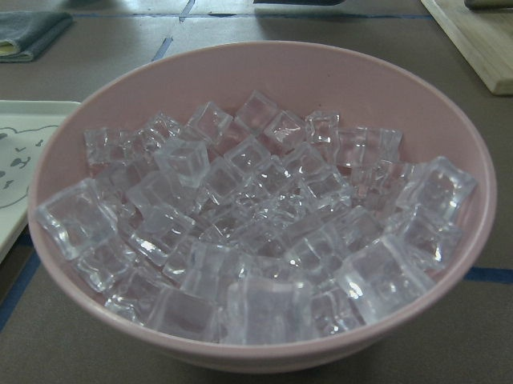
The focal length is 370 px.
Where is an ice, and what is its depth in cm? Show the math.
Pixel: (268, 310)
Edge pixels: (227, 310), (309, 310)
Span in pixels = 309 - 227 = 82 px
Real span: about 2.9 cm
Distance = focal length * real span / span in pixels = 370 * 2.9 / 82 = 13.1 cm
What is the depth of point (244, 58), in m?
0.243
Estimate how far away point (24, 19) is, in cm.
49.9
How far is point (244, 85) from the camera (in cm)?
25.0
